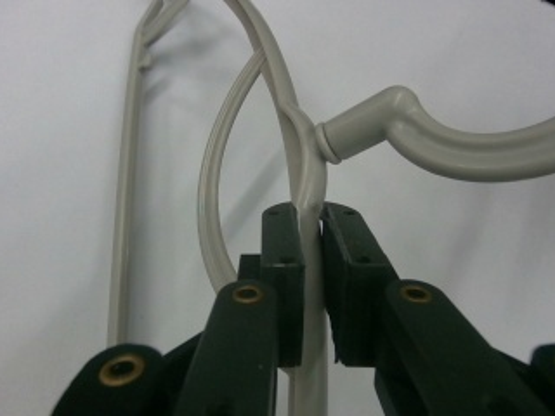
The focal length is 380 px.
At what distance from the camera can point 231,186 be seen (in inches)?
8.21

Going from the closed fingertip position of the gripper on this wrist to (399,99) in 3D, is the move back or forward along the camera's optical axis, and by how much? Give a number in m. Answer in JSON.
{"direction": "back", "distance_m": 0.029}

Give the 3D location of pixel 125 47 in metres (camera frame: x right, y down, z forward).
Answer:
(-0.098, -0.103, 0.241)

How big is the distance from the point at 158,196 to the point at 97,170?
35 millimetres

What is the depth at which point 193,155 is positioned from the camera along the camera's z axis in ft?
0.699

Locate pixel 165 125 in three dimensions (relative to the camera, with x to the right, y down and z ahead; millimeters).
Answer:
(-65, -48, 219)

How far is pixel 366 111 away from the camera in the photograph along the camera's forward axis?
8.9 centimetres

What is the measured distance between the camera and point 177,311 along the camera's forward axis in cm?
17.2

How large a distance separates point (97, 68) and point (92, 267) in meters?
0.128

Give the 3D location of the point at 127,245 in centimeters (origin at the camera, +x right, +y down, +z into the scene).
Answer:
(-7.3, 1.8, 18.2)

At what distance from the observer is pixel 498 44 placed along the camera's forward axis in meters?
0.322

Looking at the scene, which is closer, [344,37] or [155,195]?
[155,195]

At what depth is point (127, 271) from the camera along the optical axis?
0.578 ft

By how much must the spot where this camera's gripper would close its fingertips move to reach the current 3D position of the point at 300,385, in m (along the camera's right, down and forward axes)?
(-0.004, 0.032, -0.031)

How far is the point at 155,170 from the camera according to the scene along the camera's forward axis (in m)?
0.204

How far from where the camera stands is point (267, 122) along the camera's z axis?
23.4 centimetres

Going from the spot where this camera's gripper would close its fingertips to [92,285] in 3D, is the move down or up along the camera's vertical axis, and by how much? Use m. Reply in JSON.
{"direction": "down", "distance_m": 0.028}

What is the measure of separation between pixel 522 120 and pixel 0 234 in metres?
0.339

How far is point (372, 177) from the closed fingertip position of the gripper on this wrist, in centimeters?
12.9

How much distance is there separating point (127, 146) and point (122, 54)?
0.236 ft

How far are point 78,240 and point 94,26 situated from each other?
151mm

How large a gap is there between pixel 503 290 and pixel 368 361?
0.580ft

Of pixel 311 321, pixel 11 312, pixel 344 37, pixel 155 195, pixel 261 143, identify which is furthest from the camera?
pixel 344 37

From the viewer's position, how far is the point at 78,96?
216mm

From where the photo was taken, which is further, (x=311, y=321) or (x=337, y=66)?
(x=337, y=66)

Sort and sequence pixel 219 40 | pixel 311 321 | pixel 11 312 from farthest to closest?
pixel 219 40 → pixel 11 312 → pixel 311 321

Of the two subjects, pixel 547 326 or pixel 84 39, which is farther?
pixel 84 39
